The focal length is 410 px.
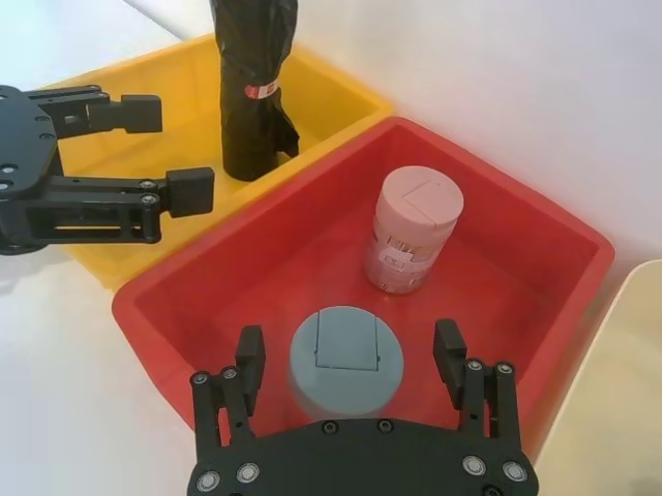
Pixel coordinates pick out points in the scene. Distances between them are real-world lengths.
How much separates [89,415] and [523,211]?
0.298 meters

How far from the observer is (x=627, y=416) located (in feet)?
0.846

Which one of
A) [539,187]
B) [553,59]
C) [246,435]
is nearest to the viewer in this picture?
[246,435]

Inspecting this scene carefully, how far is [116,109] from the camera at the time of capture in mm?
191

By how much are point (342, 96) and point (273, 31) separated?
104 mm

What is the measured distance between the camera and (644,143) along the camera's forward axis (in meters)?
0.235

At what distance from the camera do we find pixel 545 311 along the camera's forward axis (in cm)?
28.1

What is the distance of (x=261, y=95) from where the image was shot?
27.8cm

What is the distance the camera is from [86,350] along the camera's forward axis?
0.812 ft

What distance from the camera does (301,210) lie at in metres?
0.270

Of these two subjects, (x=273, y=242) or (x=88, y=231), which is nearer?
(x=88, y=231)

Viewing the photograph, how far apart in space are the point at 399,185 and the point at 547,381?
0.426ft

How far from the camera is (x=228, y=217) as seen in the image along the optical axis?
0.751ft

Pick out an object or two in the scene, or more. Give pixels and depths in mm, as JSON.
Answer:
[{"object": "grey-lidded jar", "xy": [341, 357], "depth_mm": 172}, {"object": "red bin", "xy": [497, 197], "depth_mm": 285}, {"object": "small red-and-white label", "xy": [256, 90], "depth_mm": 273}, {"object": "pink-lidded jar", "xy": [413, 230], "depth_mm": 234}]

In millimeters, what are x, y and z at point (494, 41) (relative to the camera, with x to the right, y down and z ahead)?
(104, -132, 259)

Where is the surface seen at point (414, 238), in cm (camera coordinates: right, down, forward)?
(4.8, -0.6, 23.9)

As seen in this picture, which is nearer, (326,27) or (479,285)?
(479,285)

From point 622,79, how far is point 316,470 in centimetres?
25.7
